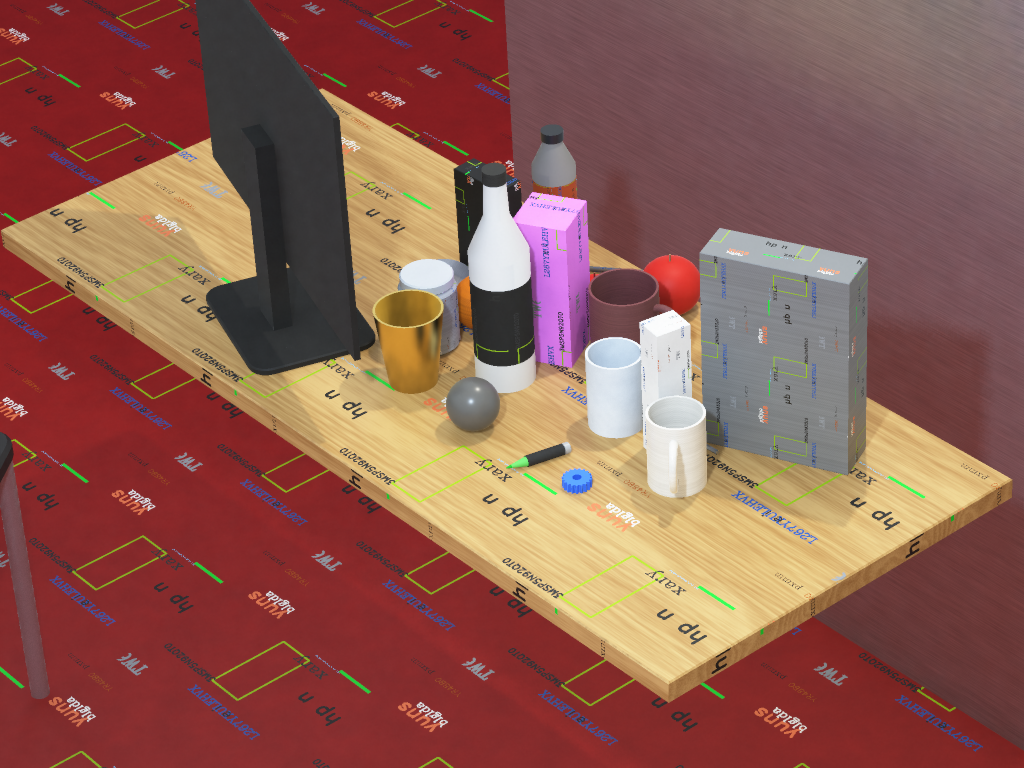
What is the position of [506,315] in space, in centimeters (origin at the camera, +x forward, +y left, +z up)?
(415.7, 0.7, 8.4)

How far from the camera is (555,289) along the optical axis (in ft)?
13.785

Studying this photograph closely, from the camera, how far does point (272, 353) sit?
4303 millimetres

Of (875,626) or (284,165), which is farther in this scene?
(875,626)

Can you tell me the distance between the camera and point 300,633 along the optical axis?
512.4 cm

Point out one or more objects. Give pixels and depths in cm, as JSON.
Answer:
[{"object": "mug", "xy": [614, 387], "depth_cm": 408.7}, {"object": "ball", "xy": [473, 404], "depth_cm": 411.2}]

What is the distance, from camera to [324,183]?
403.1 centimetres

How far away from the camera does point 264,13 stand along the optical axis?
22.272 ft

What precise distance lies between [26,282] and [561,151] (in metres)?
1.827

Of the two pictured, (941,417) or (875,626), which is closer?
(941,417)

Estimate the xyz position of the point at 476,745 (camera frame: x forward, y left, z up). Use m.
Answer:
(4.888, 0.051, -0.521)

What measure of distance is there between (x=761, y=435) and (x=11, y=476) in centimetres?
125.0

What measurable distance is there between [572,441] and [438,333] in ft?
0.726

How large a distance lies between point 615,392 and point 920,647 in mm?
1017

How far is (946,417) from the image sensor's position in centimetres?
465.2

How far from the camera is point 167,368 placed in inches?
226.03

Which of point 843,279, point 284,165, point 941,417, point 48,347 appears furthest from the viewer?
point 48,347

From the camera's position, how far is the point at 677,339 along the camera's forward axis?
13.125 feet
